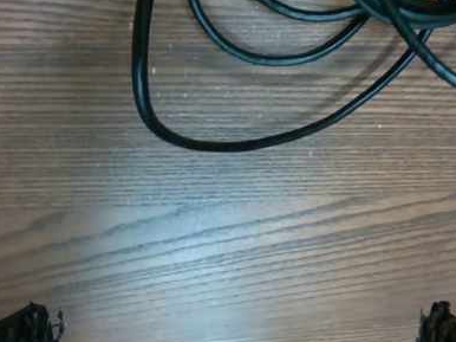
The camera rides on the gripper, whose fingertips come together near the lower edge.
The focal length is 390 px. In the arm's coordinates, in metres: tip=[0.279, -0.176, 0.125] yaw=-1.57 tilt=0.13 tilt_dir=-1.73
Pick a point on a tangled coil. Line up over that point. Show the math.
Tangled coil: pixel (410, 12)
Spot straight below the gripper: (211, 141)
Offset right in the image ≈ 0.086 m
Offset up in the image ≈ 0.067 m
Image right, in the arm's axes = (cos(yaw), sin(yaw)) = (cos(-1.57), sin(-1.57)) = (0.001, -1.000)
Image up, in the arm's axes = (-sin(yaw), cos(yaw)) = (1.000, 0.001)
Move = offset right × image right + offset up × image up = 0.086 × (0.001, -1.000) + 0.067 × (1.000, 0.001) = (0.067, -0.086) m
Target = tip + move = (0.279, -0.176) + (0.067, -0.086) = (0.346, -0.262) m
Length of the move = √(0.067² + (-0.086)²) = 0.109 m
Lined up already (within 0.02 m)? 0.109 ≥ 0.02, so no
